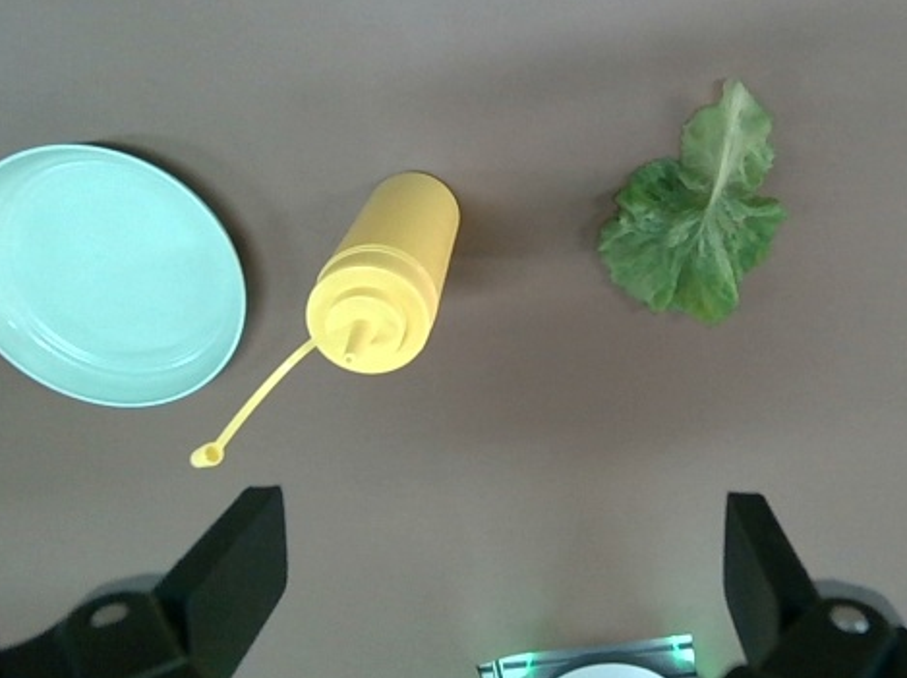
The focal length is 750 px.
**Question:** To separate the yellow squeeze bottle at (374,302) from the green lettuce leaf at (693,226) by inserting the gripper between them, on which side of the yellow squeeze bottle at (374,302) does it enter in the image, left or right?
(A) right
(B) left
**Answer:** A

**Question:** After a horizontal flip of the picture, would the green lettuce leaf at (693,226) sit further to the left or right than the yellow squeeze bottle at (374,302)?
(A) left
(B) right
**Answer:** A

